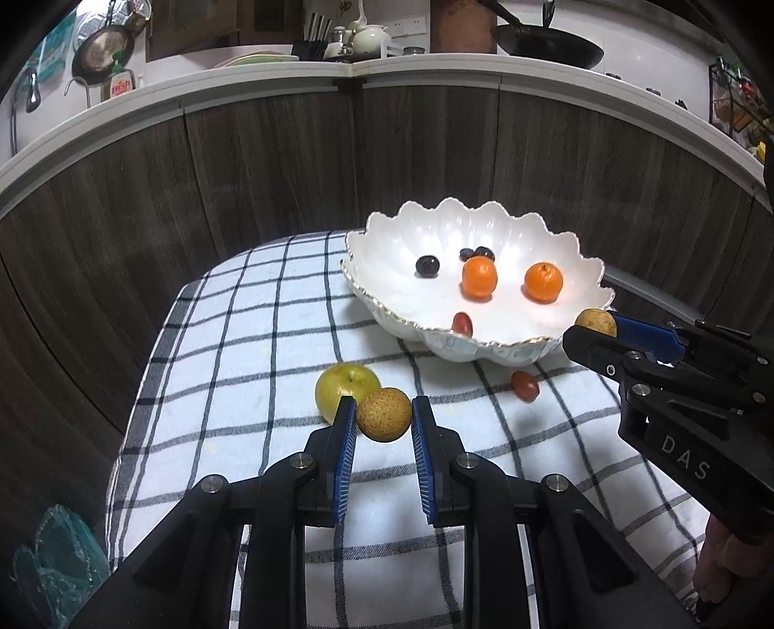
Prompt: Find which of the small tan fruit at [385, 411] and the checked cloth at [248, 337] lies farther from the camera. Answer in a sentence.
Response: Looking at the small tan fruit at [385, 411] and the checked cloth at [248, 337], the one further back is the checked cloth.

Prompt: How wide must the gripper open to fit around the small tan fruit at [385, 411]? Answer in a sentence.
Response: The width of the small tan fruit at [385, 411] is 2.2 cm.

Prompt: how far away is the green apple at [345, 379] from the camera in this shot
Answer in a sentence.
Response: Relative to the camera, the green apple at [345, 379] sits at a depth of 19.7 cm.

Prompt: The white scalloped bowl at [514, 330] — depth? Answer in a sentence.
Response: The camera is separated from the white scalloped bowl at [514, 330] by 27.5 cm.

